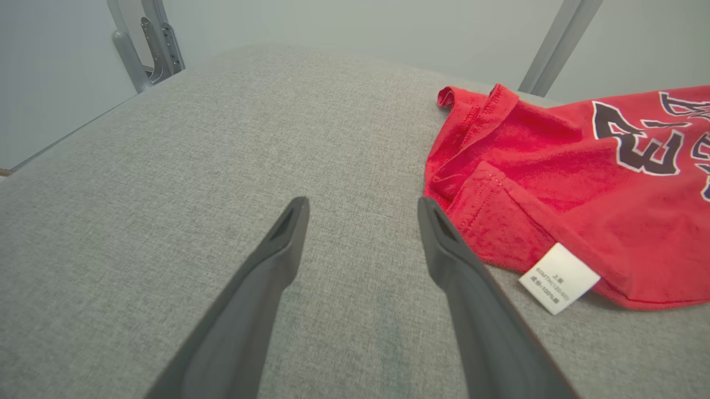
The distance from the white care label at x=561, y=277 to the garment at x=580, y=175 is 10cm.
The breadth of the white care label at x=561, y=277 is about 3cm.
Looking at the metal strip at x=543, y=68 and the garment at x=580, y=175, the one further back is the metal strip.
